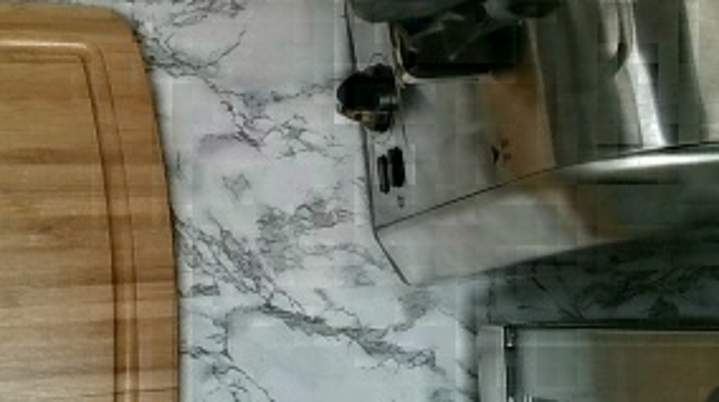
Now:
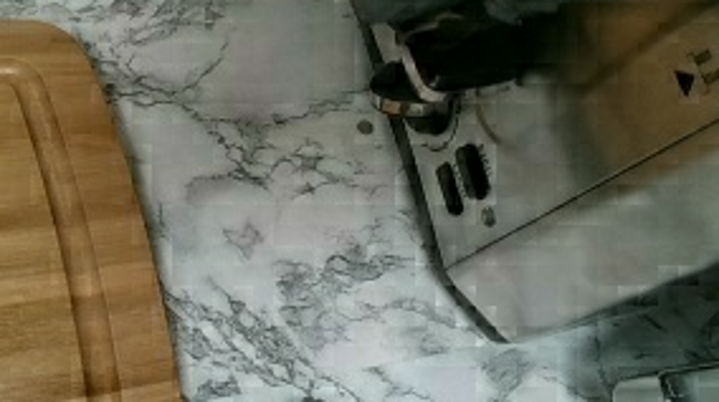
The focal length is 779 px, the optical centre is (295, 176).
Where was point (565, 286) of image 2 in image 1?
[442, 259]
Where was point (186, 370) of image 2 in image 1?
[183, 274]
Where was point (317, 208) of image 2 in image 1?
[295, 168]
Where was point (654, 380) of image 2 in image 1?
[500, 328]
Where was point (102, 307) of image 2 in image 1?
[129, 225]
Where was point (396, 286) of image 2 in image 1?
[344, 234]
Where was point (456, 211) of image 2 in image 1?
[385, 191]
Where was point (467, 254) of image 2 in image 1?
[387, 222]
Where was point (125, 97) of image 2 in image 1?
[162, 67]
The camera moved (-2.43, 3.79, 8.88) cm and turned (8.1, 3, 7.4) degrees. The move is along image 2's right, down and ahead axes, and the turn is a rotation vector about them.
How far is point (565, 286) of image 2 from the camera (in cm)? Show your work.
Same point in image 1: (442, 259)
Lens distortion: small
Without the rotation = (442, 259) rotated by (-8.1, -3, -7.4) degrees = (420, 354)
Parallax in x = 420 − 565 = -145 px
Pixels from centre = 420 − 295 = 125 px
Depth = (focal length × move right − pixels from centre × move ahead) / parallax = (779 × (-2.43) − 125 × 8.88) / (-145) = (-1892.97 − 1110) / (-145) = -3002.97 / (-145) = 20.7 cm
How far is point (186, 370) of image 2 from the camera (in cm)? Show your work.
Same point in image 1: (183, 274)
Lens distortion: small
Without the rotation = (183, 274) rotated by (-8.1, -3, -7.4) degrees = (158, 407)
Parallax in y = 407 − 370 = 37 px
Pixels from centre = 407 − 176 = 231 px
Depth = (focal length × move down − pixels from centre × move ahead) / parallax = (779 × 3.79 − 231 × 8.88) / 37 = (2952.41 − 2051.28) / 37 = 901.13 / 37 = 24.4 cm
